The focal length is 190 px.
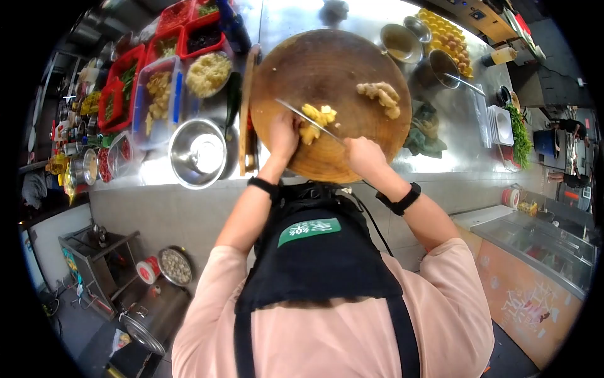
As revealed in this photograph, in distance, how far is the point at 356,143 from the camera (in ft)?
1.25

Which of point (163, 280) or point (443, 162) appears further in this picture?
point (163, 280)

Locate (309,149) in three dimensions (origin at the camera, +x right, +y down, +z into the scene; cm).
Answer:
(-0.9, -10.1, 48.8)

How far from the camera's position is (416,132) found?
559 mm

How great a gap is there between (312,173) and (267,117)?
200 millimetres

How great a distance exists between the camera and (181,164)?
1.645 ft

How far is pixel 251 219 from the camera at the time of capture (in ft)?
1.14

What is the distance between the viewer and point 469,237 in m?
1.25

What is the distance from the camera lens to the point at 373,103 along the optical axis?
19.82 inches

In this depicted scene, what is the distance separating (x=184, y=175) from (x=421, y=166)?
0.80m

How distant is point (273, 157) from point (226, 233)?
0.643 feet

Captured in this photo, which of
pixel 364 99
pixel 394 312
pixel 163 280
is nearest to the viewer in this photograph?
pixel 394 312

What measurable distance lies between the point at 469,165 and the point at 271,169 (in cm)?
83.8

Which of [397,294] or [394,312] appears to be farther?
[397,294]

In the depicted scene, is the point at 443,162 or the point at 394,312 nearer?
the point at 394,312

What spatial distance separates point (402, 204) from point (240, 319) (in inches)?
13.40

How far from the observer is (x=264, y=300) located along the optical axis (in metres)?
0.20

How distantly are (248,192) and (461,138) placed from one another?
0.84 m

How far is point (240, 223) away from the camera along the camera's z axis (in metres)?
0.33

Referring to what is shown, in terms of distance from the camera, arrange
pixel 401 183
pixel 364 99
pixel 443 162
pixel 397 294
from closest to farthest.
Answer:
pixel 397 294 < pixel 401 183 < pixel 364 99 < pixel 443 162

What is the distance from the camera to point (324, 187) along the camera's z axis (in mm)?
493

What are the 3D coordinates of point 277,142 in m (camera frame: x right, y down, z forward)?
(-0.080, -0.104, 0.417)

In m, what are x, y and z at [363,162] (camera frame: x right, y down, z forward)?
(0.099, -0.053, 0.372)
